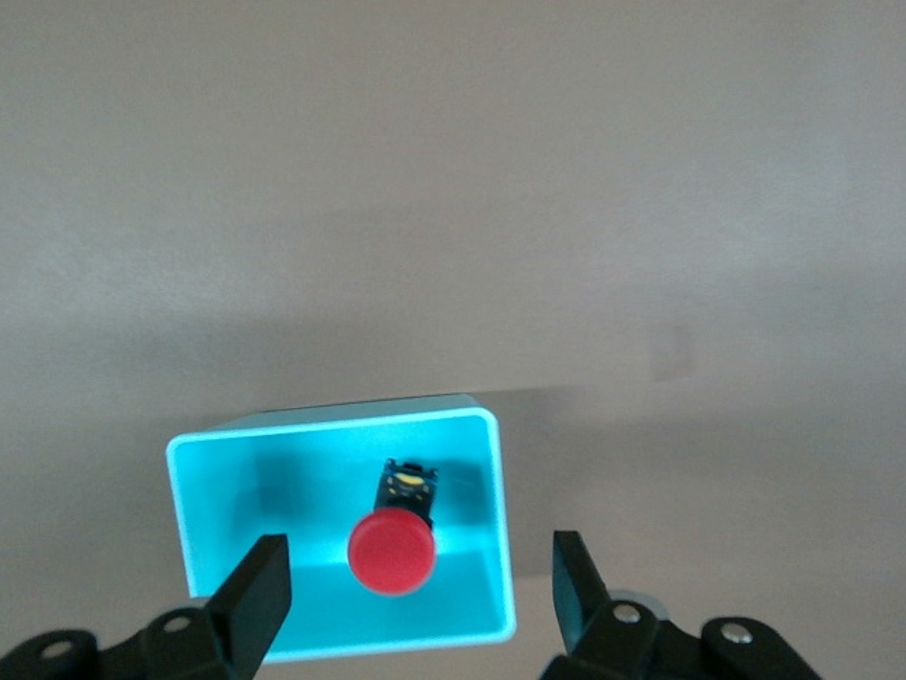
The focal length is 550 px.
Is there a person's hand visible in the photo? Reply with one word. No
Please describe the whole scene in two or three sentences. A bright blue rectangular bin rests on a plain greyish surface, with a round red cap attached to a small dark part inside it. Two black gripper fingers reach in from the bottom edge of the photo, one of them overlapping the bin.
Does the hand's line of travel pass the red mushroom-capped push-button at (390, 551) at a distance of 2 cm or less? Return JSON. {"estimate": false}
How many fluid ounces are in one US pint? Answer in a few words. 16 US fluid ounces
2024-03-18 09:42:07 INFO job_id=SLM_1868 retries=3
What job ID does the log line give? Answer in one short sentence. The job ID is SLM_1868.
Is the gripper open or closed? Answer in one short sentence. The gripper is open.
